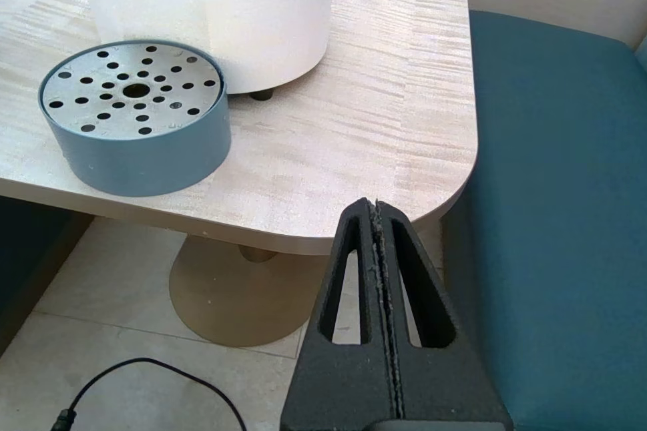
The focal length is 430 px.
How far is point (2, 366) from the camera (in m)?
0.904
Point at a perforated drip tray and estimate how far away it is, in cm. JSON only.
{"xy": [133, 96], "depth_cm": 30.3}
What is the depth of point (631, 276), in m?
0.676
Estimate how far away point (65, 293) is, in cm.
101.9
